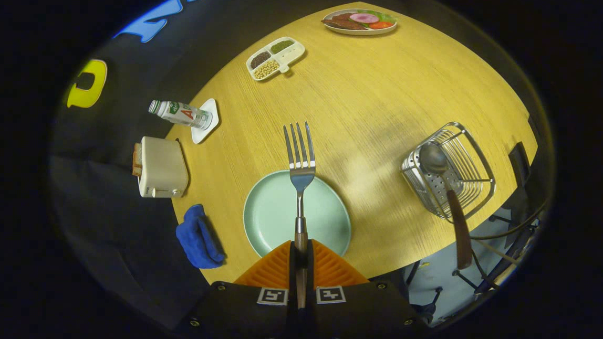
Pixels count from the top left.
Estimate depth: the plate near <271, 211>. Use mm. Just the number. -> 296
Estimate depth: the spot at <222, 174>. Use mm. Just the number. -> 381
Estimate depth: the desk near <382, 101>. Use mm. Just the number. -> 246
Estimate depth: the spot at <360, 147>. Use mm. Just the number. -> 254
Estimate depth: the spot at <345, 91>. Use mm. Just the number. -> 278
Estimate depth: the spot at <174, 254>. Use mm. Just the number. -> 445
